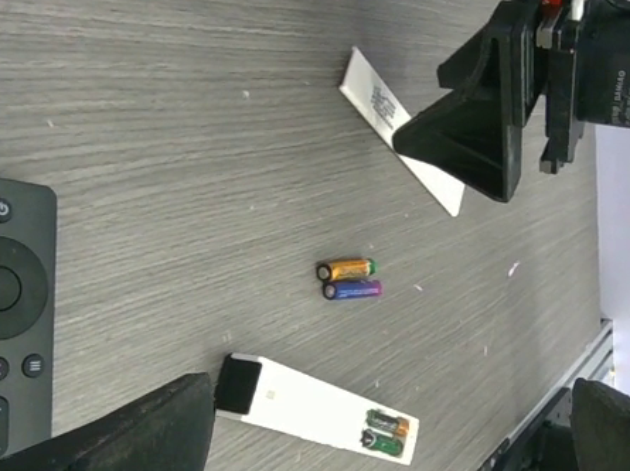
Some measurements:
Q: Distance from the jaw tips to the purple battery at 344,289 along the approach axis (millimetres)? A rough figure will do.
A: 146 mm
Q: Where's the purple battery at 344,289 relative to the claw, left or right?
A: left
